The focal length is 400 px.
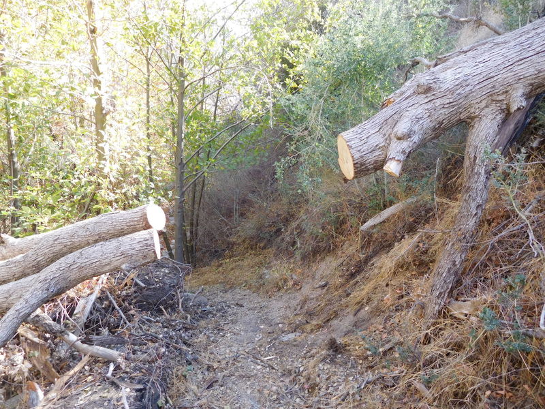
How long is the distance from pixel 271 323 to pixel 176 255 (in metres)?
3.73

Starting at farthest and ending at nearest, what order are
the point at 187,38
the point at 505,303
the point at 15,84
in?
1. the point at 187,38
2. the point at 15,84
3. the point at 505,303

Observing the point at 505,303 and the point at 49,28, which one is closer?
the point at 505,303

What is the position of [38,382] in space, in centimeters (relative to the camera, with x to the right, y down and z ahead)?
(-228, 173, 390)

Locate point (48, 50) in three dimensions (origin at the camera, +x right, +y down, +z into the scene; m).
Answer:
(-3.79, -2.61, 6.77)

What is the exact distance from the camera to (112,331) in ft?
15.0

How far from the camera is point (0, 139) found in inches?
298

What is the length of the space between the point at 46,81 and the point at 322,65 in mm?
3854

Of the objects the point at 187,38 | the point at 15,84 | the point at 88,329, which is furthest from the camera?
the point at 187,38

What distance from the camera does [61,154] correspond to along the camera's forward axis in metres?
5.95

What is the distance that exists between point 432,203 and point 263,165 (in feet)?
18.8

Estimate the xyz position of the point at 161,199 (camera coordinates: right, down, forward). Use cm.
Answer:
(-185, -9, 669)

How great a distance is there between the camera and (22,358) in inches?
158

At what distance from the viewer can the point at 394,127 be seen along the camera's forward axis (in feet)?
11.4

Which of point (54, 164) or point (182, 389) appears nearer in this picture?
point (182, 389)

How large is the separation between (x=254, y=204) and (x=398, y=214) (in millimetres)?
5024

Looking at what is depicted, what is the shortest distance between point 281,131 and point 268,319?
4.69 meters

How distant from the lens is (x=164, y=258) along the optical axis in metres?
6.38

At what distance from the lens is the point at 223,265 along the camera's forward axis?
30.2 ft

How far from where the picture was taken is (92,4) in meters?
6.53

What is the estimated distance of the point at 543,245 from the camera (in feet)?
10.4

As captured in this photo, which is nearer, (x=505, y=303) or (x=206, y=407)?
(x=505, y=303)

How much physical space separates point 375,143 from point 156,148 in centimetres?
622
